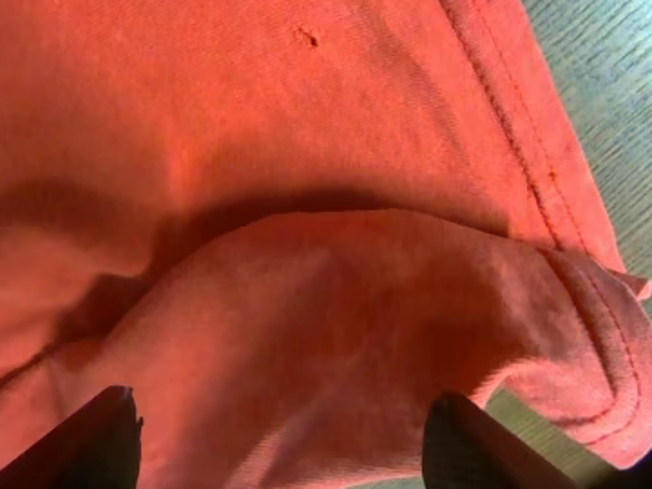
### How far left or right should I steer the arm to line up with the red cloth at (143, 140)? Answer in a sentence.
The sideways correction needed to align the end effector with the red cloth is 1.4 inches to the left.

### My camera shows the red cloth; should I move up or down in this frame to point straight at it? Answer in a sentence.
In the wrist camera image, pointing straight at the red cloth requires the gripper to move up.

### What's the range from the camera to the red cloth? Answer in a sentence.
The camera is separated from the red cloth by 6.0 inches.

